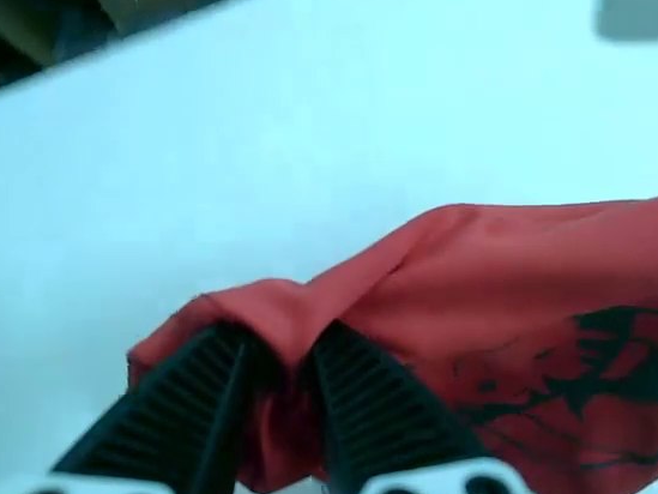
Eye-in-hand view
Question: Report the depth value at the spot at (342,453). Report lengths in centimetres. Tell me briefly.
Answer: It's about 8.7 centimetres away.

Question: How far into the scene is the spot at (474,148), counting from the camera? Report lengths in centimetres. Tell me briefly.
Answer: I'd say 36.6 centimetres.

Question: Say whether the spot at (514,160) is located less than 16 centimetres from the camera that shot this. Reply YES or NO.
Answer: NO.

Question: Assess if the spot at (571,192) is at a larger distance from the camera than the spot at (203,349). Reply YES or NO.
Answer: YES.

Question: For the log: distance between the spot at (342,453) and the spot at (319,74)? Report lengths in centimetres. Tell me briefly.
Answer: The distance is about 34.2 centimetres.

